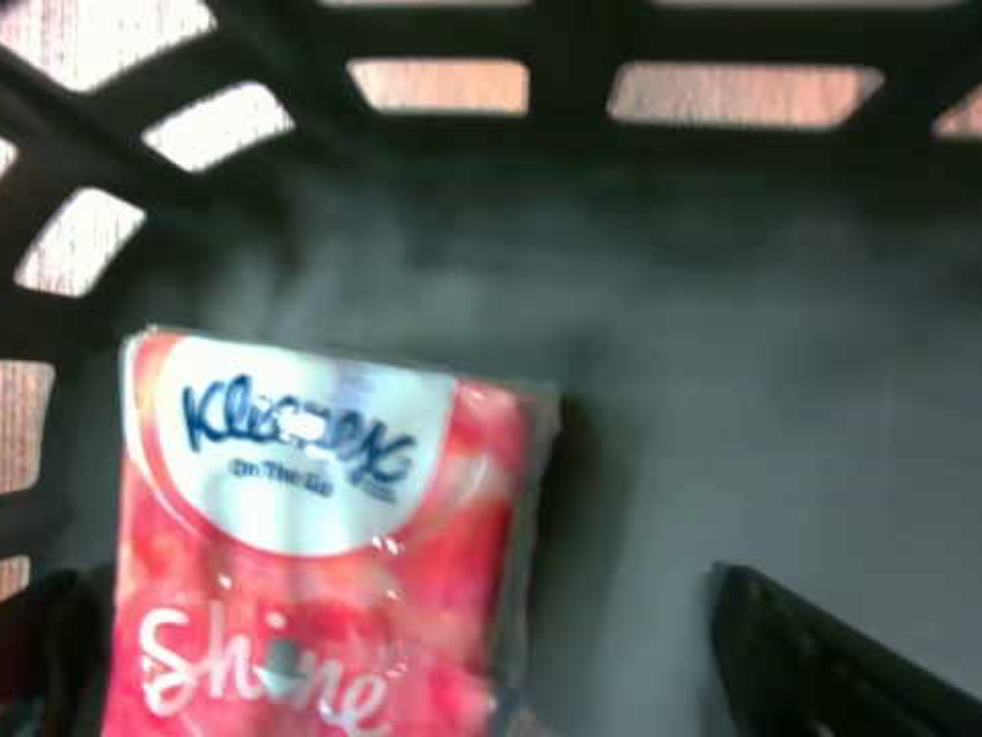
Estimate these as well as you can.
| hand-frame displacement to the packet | Left by 0.7 centimetres, up by 2.9 centimetres and back by 1.0 centimetres |
